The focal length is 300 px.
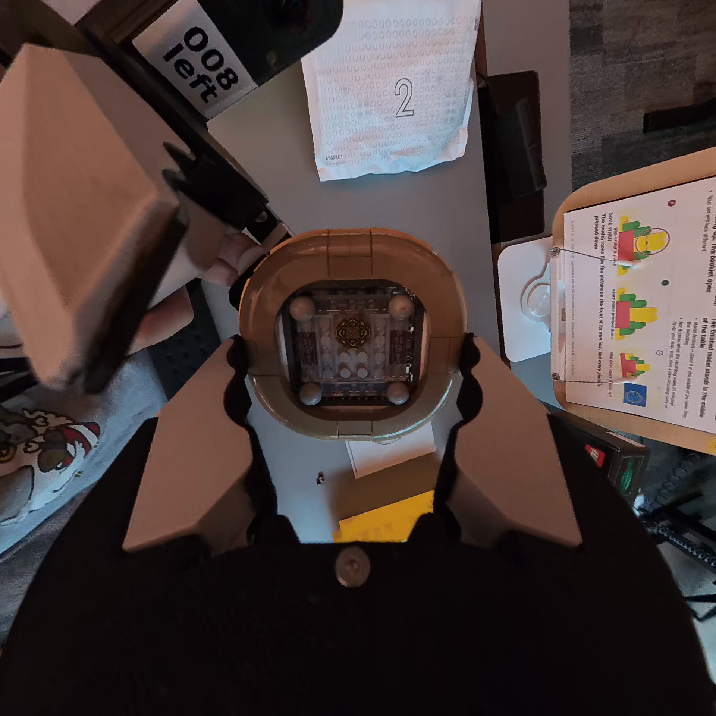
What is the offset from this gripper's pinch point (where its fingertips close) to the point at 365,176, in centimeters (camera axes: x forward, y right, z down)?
(32.1, 1.4, -27.3)

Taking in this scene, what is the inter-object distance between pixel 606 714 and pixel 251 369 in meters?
0.12

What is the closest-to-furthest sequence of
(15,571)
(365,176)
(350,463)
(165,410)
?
1. (165,410)
2. (365,176)
3. (350,463)
4. (15,571)

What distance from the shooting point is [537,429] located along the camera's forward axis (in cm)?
8.1

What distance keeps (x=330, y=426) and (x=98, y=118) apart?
11.5 cm

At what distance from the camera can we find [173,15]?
109mm

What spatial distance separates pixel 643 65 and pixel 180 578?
2.16 m

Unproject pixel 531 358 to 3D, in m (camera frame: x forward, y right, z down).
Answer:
(0.623, 0.359, 0.002)

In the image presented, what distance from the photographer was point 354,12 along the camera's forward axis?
33.7 centimetres

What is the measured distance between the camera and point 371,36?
0.35 m

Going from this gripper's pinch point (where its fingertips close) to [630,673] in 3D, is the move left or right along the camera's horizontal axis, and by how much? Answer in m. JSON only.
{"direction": "right", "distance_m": 0.040}

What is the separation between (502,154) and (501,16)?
19.2cm

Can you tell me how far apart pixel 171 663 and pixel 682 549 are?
275.7cm

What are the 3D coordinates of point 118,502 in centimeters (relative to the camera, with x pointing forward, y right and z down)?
(6.4, -5.1, 3.1)

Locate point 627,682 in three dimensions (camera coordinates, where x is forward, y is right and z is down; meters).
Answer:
(0.040, 0.036, 0.043)

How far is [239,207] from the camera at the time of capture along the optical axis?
0.13m

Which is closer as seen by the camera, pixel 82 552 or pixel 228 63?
pixel 82 552

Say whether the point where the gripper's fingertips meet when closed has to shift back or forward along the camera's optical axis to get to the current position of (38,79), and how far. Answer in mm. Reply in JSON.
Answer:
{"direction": "back", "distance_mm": 107}

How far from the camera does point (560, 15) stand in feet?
1.59

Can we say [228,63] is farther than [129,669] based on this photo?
Yes

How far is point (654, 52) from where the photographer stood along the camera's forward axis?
1273 millimetres

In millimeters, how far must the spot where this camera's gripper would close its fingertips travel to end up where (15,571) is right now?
1862

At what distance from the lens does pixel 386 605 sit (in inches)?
1.80

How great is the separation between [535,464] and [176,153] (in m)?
0.12

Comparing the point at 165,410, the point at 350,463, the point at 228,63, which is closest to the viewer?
the point at 165,410

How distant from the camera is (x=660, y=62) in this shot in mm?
1291

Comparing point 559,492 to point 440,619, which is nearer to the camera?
point 440,619
